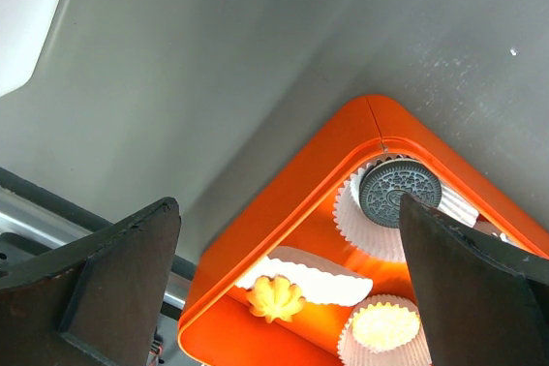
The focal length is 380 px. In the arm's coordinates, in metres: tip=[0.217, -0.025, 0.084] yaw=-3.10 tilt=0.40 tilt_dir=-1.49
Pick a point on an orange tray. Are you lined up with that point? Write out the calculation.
Orange tray: at (263, 354)
Spot straight below the gripper: (290, 132)
Gap right in the picture: about -0.019 m
Gap up in the picture: about -0.157 m
Picture right, in the arm's axes = (cos(yaw), sin(yaw)) = (cos(-3.10), sin(-3.10)) = (-0.999, -0.042)
Picture up, in the arm's axes = (-sin(yaw), cos(yaw)) = (0.042, -0.999)
Move = gap right * picture right + gap up * picture up = -0.019 * (-0.999, -0.042) + (-0.157) * (0.042, -0.999) = (0.012, 0.158) m
New position = tip + move = (0.217, -0.025) + (0.012, 0.158) = (0.229, 0.133) m
Length of the move = sqrt(0.012^2 + 0.158^2) = 0.158 m
Lined up (within 0.02 m)? 0.158 >= 0.02, so no
